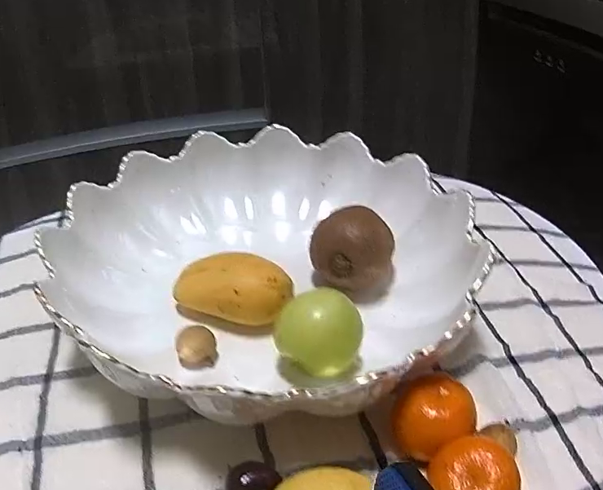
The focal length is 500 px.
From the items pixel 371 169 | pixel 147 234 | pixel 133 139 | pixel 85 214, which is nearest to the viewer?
pixel 85 214

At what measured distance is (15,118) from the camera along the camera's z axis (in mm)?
741

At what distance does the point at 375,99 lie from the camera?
90.7 centimetres

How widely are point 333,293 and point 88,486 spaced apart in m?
0.165

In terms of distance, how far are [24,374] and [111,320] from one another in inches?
2.66

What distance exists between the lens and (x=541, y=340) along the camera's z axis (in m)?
0.322

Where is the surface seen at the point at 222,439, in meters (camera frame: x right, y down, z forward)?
(-0.039, 0.102, 0.246)

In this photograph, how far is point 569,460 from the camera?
240mm

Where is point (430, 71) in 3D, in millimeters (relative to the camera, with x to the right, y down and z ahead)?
(260, -332, 901)

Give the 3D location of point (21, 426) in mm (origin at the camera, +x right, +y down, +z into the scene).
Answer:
(-157, 102, 237)

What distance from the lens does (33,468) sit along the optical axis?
216mm

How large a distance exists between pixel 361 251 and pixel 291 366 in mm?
87

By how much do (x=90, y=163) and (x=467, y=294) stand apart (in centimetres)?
74.2

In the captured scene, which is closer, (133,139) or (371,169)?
(371,169)

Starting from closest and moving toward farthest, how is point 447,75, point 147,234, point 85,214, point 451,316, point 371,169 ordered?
point 451,316 < point 85,214 < point 147,234 < point 371,169 < point 447,75

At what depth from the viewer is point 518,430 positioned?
0.257 meters

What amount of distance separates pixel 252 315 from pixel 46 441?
14.0 centimetres

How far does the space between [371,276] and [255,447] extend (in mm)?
135

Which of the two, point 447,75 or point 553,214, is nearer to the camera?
point 553,214

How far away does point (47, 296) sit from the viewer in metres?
0.240

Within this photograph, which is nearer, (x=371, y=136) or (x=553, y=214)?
(x=553, y=214)

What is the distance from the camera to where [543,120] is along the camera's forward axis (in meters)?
0.731

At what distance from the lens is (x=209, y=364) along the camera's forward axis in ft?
0.929
